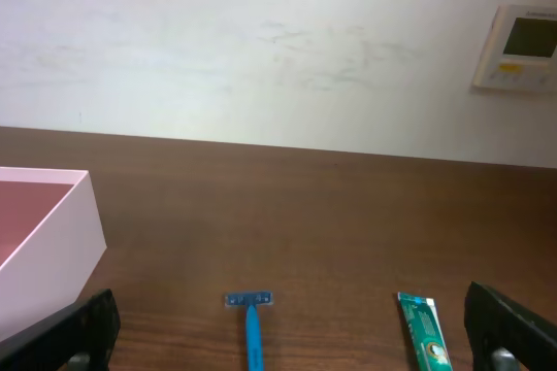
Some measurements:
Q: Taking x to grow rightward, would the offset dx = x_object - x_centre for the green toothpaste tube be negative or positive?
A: positive
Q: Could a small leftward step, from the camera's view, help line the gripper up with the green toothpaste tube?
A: no
